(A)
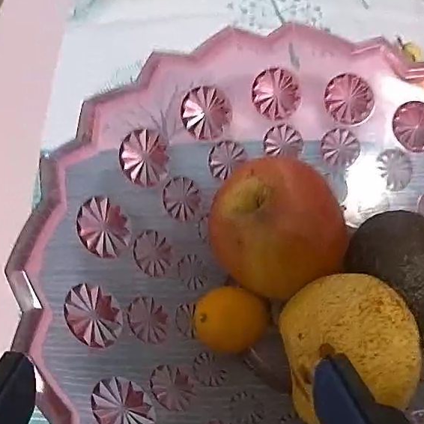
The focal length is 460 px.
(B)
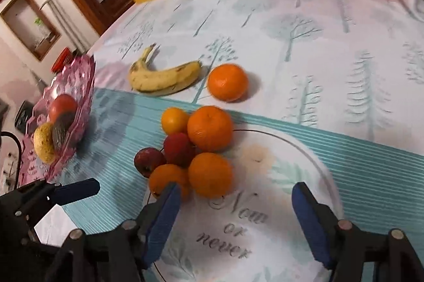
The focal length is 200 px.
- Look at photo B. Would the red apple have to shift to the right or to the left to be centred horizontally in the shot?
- Right
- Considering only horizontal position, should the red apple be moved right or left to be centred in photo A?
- Left
